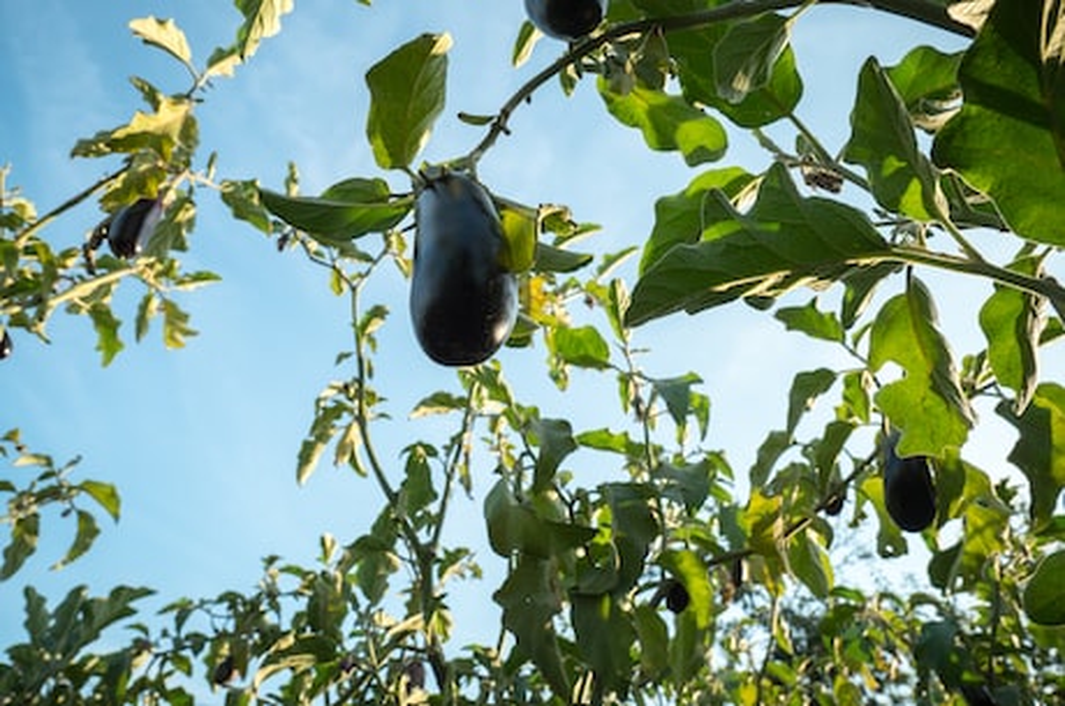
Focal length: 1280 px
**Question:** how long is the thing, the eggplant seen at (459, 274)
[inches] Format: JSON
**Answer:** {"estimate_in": 6.1}

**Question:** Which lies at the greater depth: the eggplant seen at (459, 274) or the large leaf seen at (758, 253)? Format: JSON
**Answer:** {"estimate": "eggplant"}

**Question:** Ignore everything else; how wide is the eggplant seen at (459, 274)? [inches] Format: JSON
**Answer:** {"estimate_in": 3.1}

